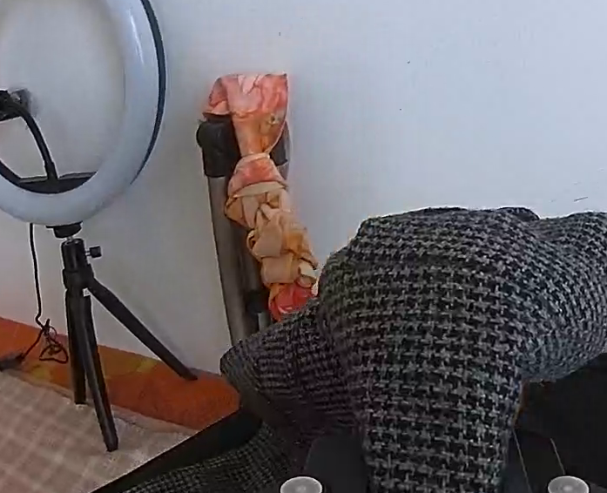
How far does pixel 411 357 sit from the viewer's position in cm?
8.4

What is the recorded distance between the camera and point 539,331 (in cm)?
8.5

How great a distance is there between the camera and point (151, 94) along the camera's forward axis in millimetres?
388

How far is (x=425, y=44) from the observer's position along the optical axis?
317mm

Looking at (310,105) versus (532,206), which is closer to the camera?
(532,206)

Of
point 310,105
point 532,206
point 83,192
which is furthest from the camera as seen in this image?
point 83,192

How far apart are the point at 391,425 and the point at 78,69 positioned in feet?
1.509

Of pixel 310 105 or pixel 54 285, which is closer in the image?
pixel 310 105

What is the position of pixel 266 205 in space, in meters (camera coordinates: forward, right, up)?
(0.358, -0.025, 0.027)

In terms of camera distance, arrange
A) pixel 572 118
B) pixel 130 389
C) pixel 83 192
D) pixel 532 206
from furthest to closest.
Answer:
1. pixel 130 389
2. pixel 83 192
3. pixel 532 206
4. pixel 572 118

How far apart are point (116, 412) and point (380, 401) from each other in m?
0.534

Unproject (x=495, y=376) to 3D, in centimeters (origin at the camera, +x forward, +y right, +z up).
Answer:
(7.9, 2.9, -2.1)

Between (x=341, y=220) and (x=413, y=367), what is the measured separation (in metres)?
0.328

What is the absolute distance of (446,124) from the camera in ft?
1.107

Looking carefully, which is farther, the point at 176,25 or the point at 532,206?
the point at 176,25

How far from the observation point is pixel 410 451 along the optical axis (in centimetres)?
7.8

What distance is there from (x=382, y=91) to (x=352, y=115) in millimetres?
29

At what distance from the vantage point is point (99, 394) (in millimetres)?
495

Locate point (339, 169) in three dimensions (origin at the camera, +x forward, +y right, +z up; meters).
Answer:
(0.388, 0.025, 0.056)

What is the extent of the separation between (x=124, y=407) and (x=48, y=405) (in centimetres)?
10.3

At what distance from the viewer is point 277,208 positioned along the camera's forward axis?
358mm

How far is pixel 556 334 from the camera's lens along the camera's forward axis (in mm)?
88

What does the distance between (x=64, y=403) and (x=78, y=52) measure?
0.377 metres
